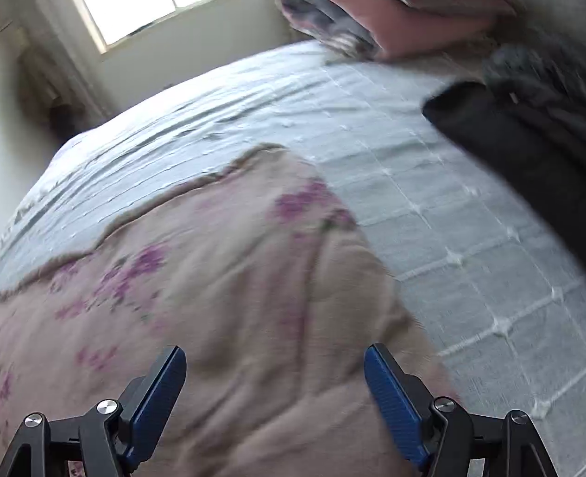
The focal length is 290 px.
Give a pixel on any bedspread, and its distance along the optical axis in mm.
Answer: (482,248), 183 millimetres
